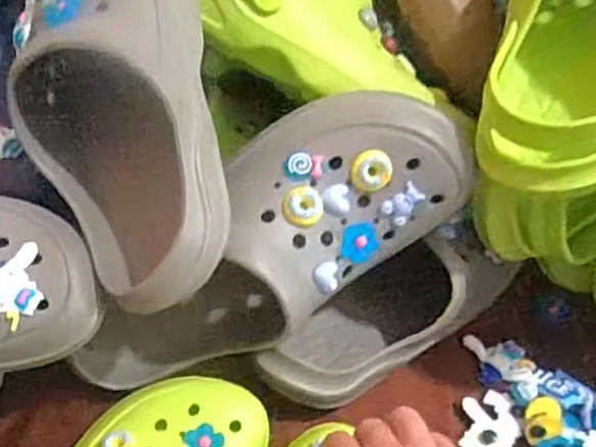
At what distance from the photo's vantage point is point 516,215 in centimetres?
50.5

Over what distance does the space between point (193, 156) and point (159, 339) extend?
0.563 feet

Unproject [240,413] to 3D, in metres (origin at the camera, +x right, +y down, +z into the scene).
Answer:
(-0.037, 0.125, 0.427)

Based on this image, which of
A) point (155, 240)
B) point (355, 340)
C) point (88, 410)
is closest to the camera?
point (155, 240)

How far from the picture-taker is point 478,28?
0.526m

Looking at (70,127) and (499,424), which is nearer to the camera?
(70,127)

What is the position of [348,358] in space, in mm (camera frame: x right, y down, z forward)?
(36, 102, 506)

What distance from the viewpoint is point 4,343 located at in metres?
0.355

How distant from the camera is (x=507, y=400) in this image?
0.521m

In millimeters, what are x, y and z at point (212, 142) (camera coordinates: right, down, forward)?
(-51, -47, 396)

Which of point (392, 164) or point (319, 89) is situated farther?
point (319, 89)

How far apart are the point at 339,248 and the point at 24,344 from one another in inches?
7.99

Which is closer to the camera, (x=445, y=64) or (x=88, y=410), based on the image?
(x=88, y=410)

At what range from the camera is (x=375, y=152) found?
0.433 meters

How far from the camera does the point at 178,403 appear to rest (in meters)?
0.418

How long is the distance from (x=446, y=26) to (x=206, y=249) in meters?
0.263

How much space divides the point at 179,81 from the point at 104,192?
9.1cm

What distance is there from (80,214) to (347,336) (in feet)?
0.747

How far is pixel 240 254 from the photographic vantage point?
1.337ft

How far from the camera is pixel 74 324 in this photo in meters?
0.373

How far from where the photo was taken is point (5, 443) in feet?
1.399

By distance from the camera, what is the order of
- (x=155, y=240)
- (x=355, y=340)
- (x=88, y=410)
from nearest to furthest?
(x=155, y=240) < (x=88, y=410) < (x=355, y=340)

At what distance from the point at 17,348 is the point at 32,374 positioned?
10.5cm
